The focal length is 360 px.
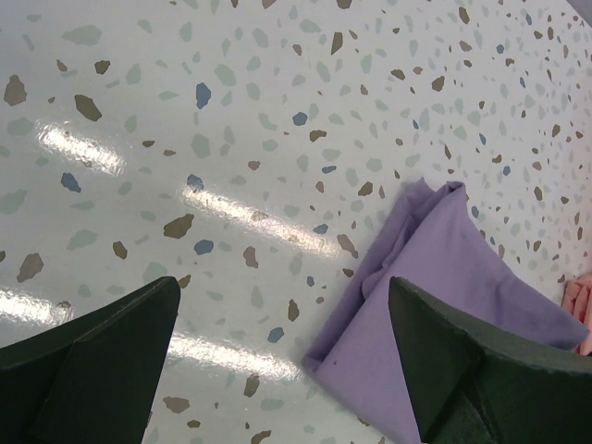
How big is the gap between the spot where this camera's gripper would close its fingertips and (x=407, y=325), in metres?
0.052

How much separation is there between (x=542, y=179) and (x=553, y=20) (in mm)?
233

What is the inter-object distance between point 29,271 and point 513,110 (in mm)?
545

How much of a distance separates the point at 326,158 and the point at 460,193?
14.7cm

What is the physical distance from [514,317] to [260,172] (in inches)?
13.67

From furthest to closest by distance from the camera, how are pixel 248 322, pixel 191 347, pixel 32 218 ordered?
1. pixel 248 322
2. pixel 191 347
3. pixel 32 218

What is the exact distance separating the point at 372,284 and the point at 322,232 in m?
0.066

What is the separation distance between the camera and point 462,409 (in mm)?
83

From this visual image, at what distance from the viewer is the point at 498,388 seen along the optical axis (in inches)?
2.67

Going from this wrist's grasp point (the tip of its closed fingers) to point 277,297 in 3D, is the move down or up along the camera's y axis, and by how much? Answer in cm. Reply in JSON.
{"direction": "down", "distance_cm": 3.9}

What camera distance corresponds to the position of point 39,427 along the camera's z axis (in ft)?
0.225

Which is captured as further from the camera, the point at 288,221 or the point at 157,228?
the point at 288,221

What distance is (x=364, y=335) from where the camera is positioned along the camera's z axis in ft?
1.021

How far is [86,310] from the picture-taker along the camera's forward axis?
0.835ft

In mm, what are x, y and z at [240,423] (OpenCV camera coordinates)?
(-51, 167, 301)

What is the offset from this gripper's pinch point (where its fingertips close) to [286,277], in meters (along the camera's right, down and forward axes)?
(-0.006, 0.022, 0.174)

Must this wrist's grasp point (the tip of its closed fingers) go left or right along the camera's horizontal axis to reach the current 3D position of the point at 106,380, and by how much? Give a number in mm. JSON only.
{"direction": "left", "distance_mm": 42}

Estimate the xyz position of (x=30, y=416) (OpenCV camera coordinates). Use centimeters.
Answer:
(-5.1, 3.6, 6.6)

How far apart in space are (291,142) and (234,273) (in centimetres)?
12.7

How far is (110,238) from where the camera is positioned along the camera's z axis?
10.33 inches

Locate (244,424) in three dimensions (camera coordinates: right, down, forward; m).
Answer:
(-0.048, 0.168, 0.302)

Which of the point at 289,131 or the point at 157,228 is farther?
the point at 289,131

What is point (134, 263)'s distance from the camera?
26.9cm

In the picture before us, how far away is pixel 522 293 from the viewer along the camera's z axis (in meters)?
0.418

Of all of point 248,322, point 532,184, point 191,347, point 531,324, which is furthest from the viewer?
point 532,184

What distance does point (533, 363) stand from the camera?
0.062 metres

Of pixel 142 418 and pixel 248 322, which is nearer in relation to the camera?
pixel 142 418
